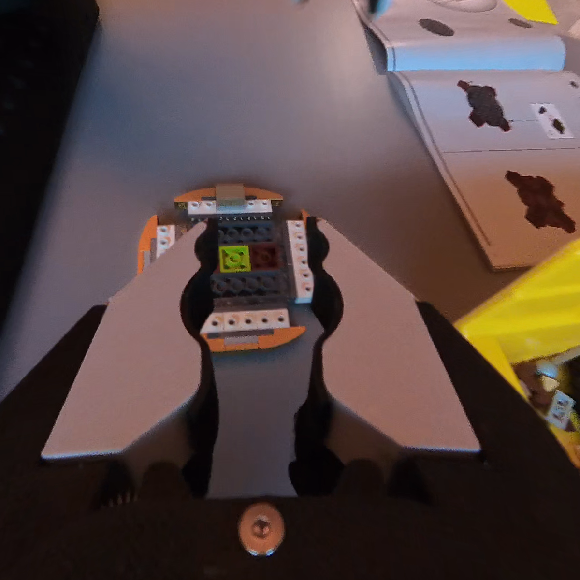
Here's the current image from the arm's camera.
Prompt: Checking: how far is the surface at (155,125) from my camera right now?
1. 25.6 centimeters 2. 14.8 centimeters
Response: 1

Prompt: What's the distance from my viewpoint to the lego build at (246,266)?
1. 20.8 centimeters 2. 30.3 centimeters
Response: 1

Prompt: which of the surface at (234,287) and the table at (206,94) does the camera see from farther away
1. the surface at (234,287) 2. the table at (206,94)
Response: 2

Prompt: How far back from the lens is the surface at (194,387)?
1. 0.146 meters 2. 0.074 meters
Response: 2

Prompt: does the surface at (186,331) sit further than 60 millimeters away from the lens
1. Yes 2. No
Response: 1

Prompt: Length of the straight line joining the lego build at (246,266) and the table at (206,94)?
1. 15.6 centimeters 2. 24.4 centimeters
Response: 1

